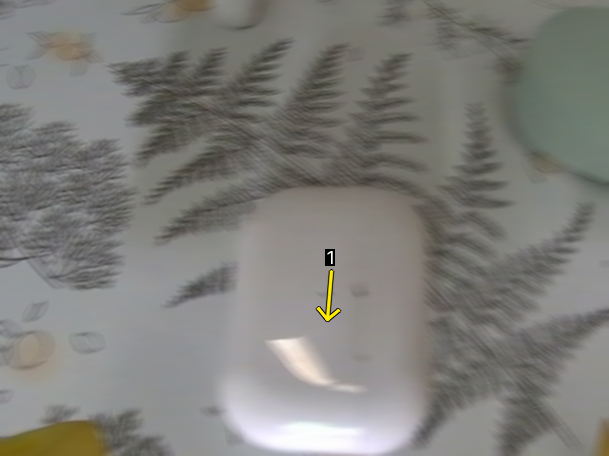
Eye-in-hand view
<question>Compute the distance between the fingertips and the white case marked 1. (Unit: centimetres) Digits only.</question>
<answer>2.8</answer>
